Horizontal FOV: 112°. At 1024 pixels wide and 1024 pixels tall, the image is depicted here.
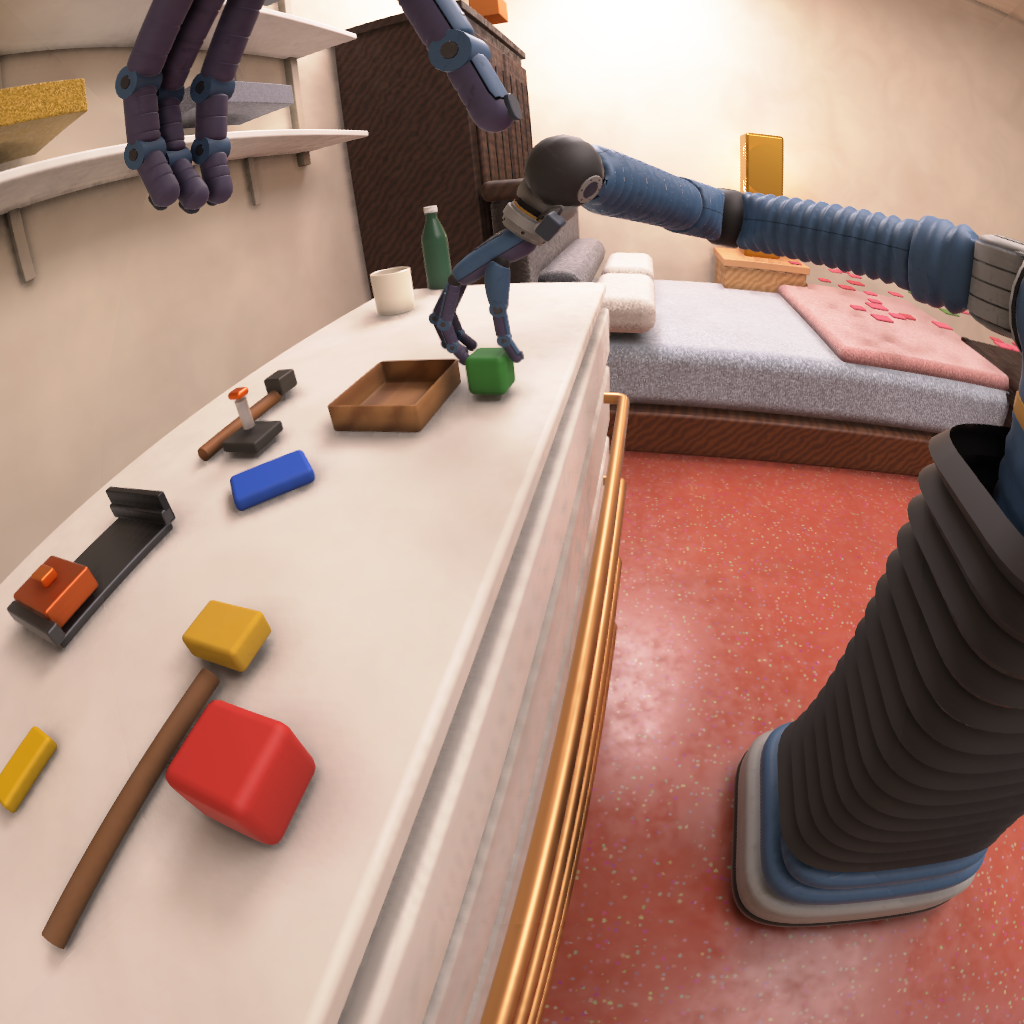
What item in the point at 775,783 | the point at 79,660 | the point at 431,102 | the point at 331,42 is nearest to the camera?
the point at 79,660

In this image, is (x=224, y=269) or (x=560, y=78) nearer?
(x=224, y=269)

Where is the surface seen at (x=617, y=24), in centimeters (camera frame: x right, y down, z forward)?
(67.5, -311.7, 227.3)

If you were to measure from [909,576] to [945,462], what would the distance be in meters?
0.141

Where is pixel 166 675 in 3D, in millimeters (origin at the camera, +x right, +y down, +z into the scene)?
(-256, 121, 318)

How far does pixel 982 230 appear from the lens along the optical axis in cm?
228.1

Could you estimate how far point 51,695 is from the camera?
0.294 meters

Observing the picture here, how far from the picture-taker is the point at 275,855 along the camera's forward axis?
0.216 m

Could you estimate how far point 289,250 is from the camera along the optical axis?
1.487m

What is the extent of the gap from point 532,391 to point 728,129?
3.292 metres

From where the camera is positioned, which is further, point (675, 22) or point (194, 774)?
point (675, 22)

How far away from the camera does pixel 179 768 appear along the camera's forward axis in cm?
20.7

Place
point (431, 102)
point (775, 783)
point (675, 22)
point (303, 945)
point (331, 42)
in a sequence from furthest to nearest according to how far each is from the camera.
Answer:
point (675, 22) → point (431, 102) → point (331, 42) → point (775, 783) → point (303, 945)

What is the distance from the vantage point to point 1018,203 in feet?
6.642

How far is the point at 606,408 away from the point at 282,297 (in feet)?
3.650

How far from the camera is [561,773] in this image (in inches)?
13.78

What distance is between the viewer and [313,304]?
5.483 feet

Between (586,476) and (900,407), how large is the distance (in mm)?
1784

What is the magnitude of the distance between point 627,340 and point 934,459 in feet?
5.564

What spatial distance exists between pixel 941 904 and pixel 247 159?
2550mm

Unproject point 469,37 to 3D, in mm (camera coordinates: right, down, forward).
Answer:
(-14, -158, 124)

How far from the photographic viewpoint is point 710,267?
315.9cm

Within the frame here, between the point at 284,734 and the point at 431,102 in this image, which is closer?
the point at 284,734
